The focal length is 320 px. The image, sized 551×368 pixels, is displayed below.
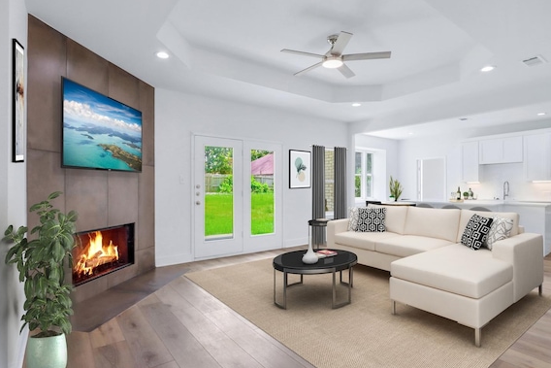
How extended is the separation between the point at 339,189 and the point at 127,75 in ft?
14.9

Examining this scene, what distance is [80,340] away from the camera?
246 centimetres

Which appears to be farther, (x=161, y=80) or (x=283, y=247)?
(x=283, y=247)

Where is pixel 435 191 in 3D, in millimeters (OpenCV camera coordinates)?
(4249, 210, 8495)

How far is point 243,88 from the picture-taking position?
4.64 metres

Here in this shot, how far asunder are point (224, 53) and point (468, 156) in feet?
21.1

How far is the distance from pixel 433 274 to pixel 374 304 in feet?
2.55

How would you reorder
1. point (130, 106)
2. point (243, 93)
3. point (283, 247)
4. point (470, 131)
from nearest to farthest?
1. point (130, 106)
2. point (243, 93)
3. point (283, 247)
4. point (470, 131)

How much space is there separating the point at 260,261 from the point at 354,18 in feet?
11.3

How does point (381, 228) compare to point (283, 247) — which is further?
point (283, 247)

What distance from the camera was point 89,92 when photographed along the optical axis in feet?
11.0

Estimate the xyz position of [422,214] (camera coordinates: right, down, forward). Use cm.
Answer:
(202, 41, 438)

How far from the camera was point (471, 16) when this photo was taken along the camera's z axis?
8.84 ft

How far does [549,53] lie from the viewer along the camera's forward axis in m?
3.42

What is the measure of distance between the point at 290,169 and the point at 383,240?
8.09ft

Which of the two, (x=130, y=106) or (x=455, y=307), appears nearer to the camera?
(x=455, y=307)

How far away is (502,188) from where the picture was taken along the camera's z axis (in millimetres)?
7317

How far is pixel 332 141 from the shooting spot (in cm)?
682

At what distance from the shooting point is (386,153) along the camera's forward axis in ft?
29.1

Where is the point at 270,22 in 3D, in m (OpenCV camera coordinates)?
(-0.05, -1.63, 3.29)

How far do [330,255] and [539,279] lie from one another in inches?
85.8

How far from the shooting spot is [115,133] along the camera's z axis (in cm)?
375

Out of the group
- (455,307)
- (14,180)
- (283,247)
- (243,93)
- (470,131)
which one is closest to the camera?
(14,180)
